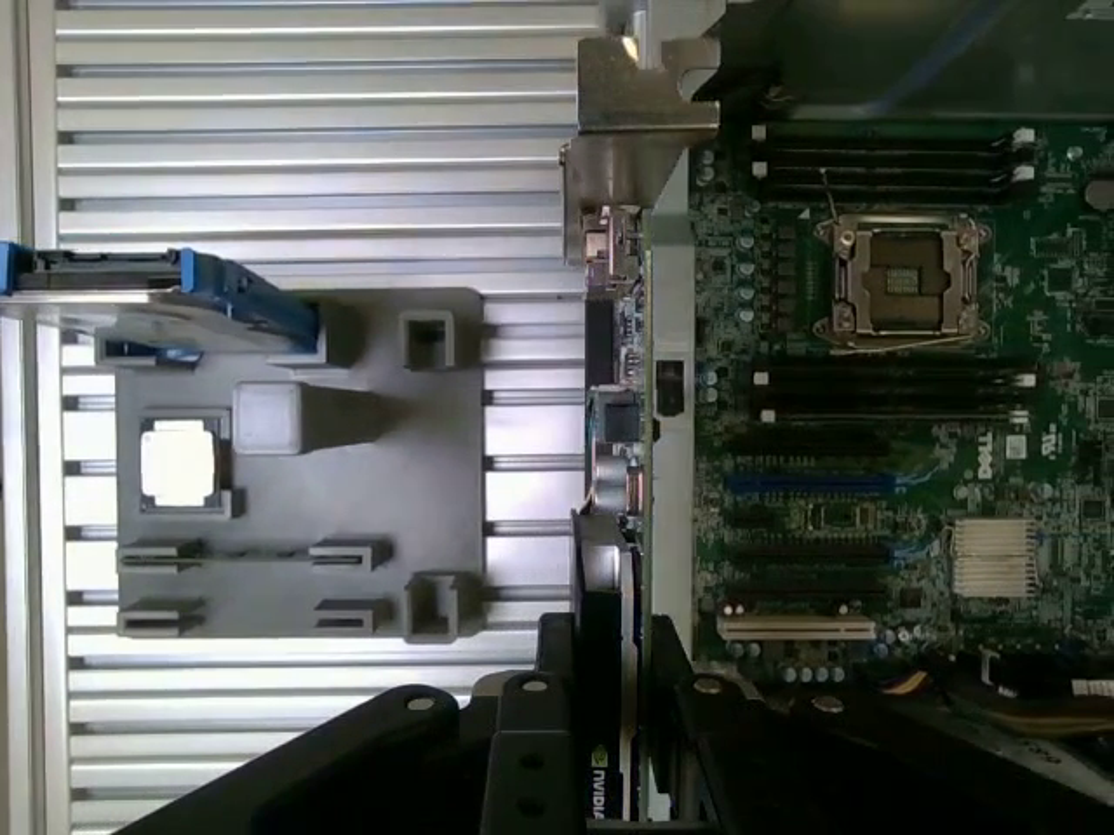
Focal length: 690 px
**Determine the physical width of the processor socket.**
Roughly 8.0 centimeters.

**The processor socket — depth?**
Roughly 38.7 centimeters.

